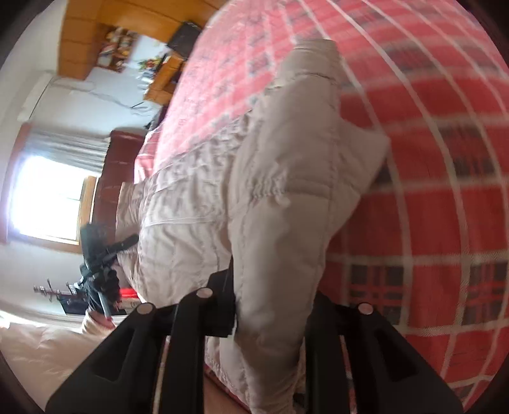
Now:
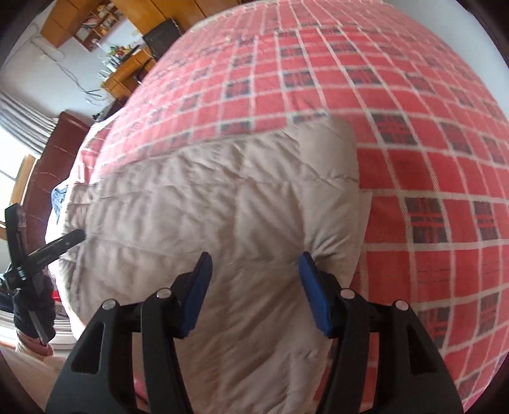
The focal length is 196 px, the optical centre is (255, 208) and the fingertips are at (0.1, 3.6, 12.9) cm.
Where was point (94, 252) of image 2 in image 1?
[147, 238]
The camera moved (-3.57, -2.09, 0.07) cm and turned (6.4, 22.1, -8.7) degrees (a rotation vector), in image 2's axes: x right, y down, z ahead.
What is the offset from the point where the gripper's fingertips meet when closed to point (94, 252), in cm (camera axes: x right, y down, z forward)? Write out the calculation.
Match in image 1: (147, 238)
Lens distortion: too large to triangulate
Depth ≈ 19.8 cm
Right of the camera ≈ -22.6 cm
Down from the camera ≈ 6.1 cm
From the fingertips = (right, down, depth) - fingertips = (-22.6, 6.1, 19.8) - (0.1, 3.6, 12.9) = (-22.7, 2.5, 6.9) cm
Between the fingers? no
